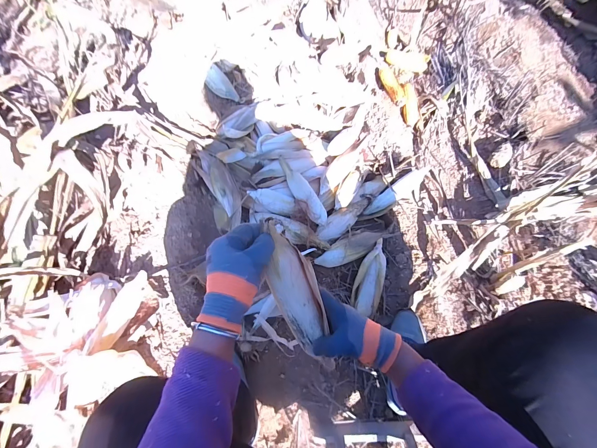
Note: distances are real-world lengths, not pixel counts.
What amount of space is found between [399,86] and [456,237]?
55.7 cm

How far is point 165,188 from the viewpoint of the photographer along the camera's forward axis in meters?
0.840

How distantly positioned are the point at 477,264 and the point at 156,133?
1.039m

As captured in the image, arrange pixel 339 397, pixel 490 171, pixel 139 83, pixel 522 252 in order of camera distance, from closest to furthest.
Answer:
pixel 339 397 → pixel 522 252 → pixel 490 171 → pixel 139 83

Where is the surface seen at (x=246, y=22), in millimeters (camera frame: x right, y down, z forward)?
(-223, -860, 1172)

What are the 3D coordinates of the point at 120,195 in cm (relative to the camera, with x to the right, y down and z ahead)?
(-57.8, -9.2, 89.2)

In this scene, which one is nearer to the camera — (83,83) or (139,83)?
(83,83)

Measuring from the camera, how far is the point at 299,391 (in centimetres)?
70.6

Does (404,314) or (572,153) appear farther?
(572,153)

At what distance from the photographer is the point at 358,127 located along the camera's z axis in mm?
930

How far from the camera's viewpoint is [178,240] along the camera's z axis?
753 mm

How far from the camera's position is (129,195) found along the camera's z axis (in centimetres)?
89.3

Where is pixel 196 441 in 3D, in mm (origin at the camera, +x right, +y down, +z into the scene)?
(-91, 194, 246)

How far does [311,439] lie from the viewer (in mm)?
671

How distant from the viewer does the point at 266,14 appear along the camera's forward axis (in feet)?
3.931

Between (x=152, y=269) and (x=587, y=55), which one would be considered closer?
(x=152, y=269)

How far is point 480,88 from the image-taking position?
913mm

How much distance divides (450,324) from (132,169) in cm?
106.3

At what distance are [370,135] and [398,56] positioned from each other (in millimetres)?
423

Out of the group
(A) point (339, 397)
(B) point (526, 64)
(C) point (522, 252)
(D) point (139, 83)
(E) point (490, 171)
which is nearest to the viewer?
(A) point (339, 397)

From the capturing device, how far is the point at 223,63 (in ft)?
3.491

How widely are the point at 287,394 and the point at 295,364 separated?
0.252 feet

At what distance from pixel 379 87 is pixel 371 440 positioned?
1.090m
